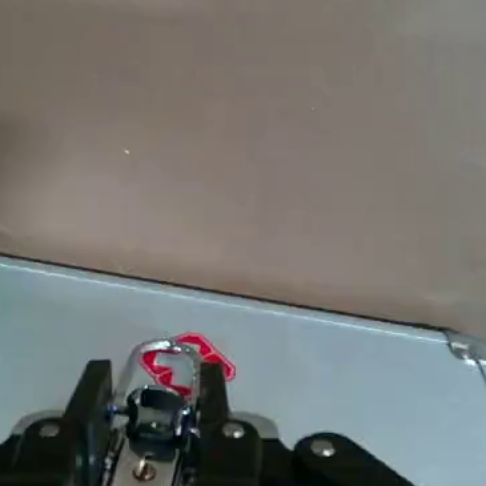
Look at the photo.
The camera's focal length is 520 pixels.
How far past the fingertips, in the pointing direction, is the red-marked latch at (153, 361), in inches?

1.3 in

